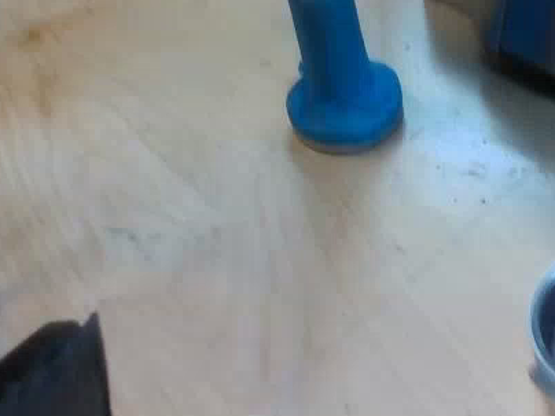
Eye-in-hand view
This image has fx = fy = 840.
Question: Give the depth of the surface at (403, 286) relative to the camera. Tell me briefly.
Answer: About 30.7 cm.

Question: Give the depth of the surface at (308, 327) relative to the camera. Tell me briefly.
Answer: About 30.5 cm.

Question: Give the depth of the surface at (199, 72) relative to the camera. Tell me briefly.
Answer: About 42.3 cm.

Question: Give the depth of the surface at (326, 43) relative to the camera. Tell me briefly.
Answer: About 33.2 cm.

